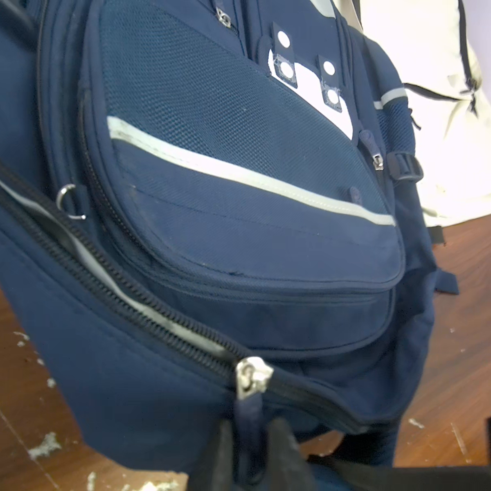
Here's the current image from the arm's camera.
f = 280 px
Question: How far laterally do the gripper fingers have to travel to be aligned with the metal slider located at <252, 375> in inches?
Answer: right: 0.1

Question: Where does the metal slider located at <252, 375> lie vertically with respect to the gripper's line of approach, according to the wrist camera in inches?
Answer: up: 0.6

